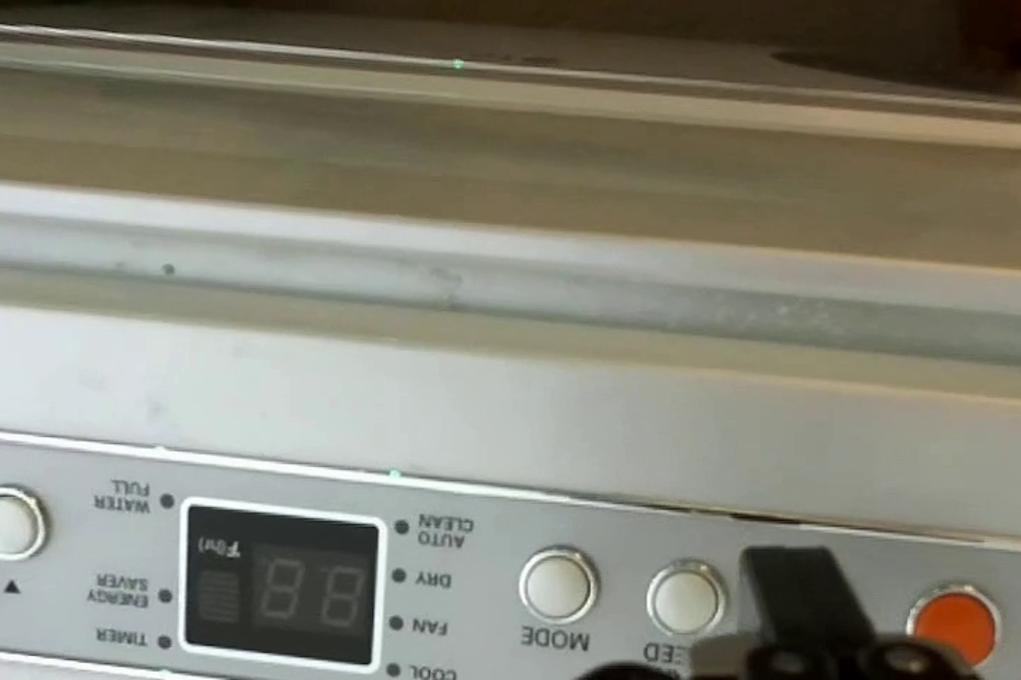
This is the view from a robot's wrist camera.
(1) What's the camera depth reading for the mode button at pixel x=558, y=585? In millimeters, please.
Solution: 208 mm
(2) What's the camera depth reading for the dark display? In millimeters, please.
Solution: 214 mm
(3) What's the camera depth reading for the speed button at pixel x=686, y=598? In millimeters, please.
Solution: 206 mm
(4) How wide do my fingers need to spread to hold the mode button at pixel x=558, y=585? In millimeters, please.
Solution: 16 mm
